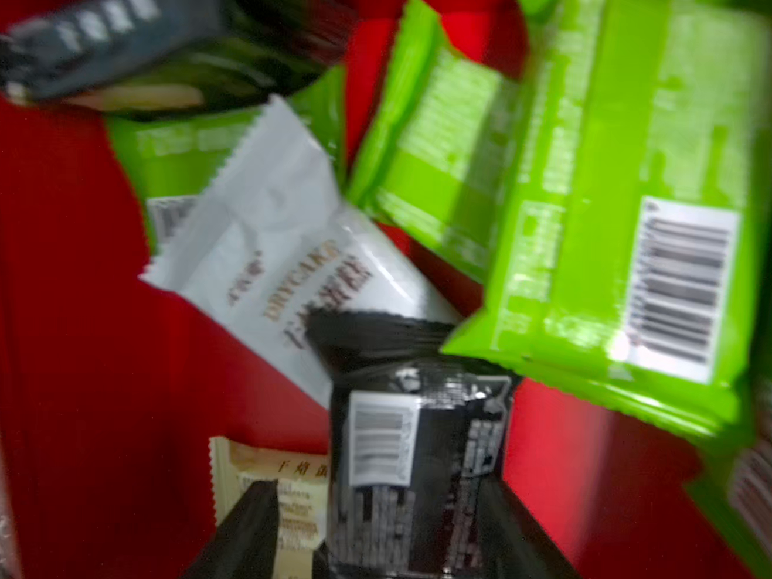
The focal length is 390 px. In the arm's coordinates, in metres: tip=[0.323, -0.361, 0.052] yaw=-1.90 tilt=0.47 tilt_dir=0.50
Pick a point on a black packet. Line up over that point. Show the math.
Black packet: pixel (421, 408)
Spot straight below the gripper: (375, 496)
Offset right in the image ≈ 0.012 m
Offset up in the image ≈ 0.024 m
Image right, in the arm's axes = (cos(yaw), sin(yaw)) = (cos(-1.90), sin(-1.90)) = (-0.323, -0.946)
Image up, in the arm's axes = (-sin(yaw), cos(yaw)) = (0.946, -0.323)
Move = offset right × image right + offset up × image up = 0.012 × (-0.323, -0.946) + 0.024 × (0.946, -0.323) = (0.019, -0.019) m
Goal = tip + move = (0.323, -0.361) + (0.019, -0.019) = (0.342, -0.380) m
Length of the move = √(0.019² + (-0.019)²) = 0.027 m
Already lined up (within 0.02 m)? 0.027 ≥ 0.02, so no
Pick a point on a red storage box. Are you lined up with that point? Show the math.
Red storage box: pixel (120, 378)
Spot straight below the gripper: (375, 496)
Offset right in the image ≈ -0.097 m
Offset up in the image ≈ 0.010 m
Image right, in the arm's axes = (cos(yaw), sin(yaw)) = (cos(-1.90), sin(-1.90)) = (-0.323, -0.946)
Image up, in the arm's axes = (-sin(yaw), cos(yaw)) = (0.946, -0.323)
Move = offset right × image right + offset up × image up = -0.097 × (-0.323, -0.946) + 0.010 × (0.946, -0.323) = (0.041, 0.089) m
Goal = tip + move = (0.323, -0.361) + (0.041, 0.089) = (0.364, -0.272) m
Length of the move = √(0.041² + 0.089²) = 0.098 m
Lined up (within 0.02 m)? 0.098 ≥ 0.02, so no
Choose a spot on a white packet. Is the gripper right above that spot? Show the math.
White packet: pixel (272, 249)
Spot straight below the gripper: (375, 496)
Offset right in the image ≈ -0.025 m
Offset up in the image ≈ 0.055 m
Image right, in the arm's axes = (cos(yaw), sin(yaw)) = (cos(-1.90), sin(-1.90)) = (-0.323, -0.946)
Image up, in the arm's axes = (-sin(yaw), cos(yaw)) = (0.946, -0.323)
Move = offset right × image right + offset up × image up = -0.025 × (-0.323, -0.946) + 0.055 × (0.946, -0.323) = (0.060, 0.006) m
Goal = tip + move = (0.323, -0.361) + (0.060, 0.006) = (0.383, -0.355) m
Length of the move = √(0.060² + 0.006²) = 0.060 m
Lined up (within 0.02 m)? 0.060 ≥ 0.02, so no
